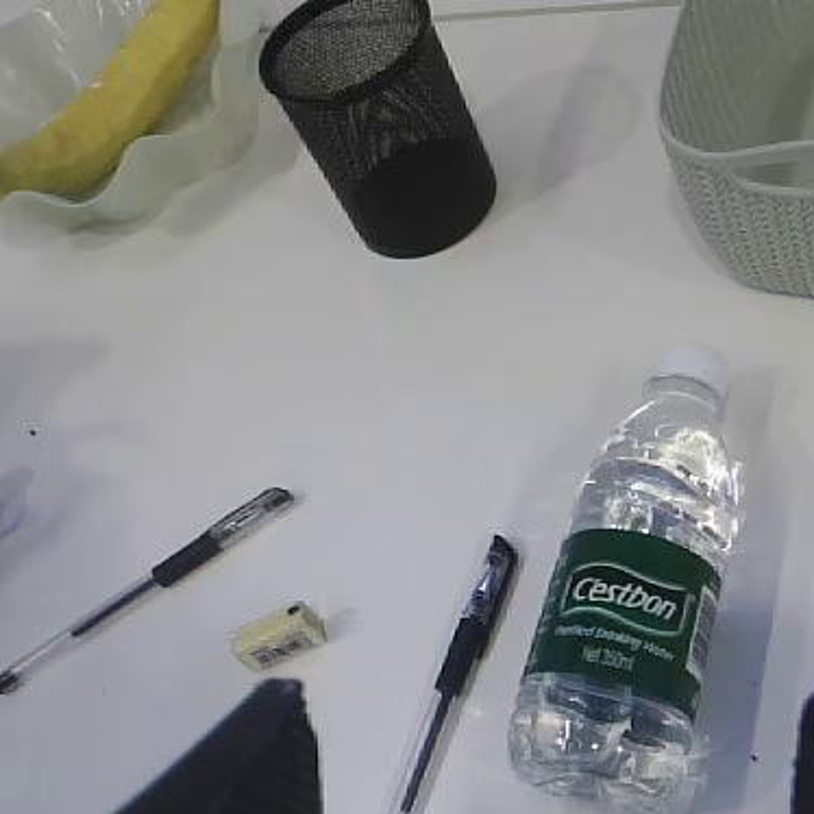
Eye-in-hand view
Measure how far the bottle near (643, 590) is from the gripper's fingertips.
1. 0.488 meters
2. 0.232 meters
Answer: 2. 0.232 meters
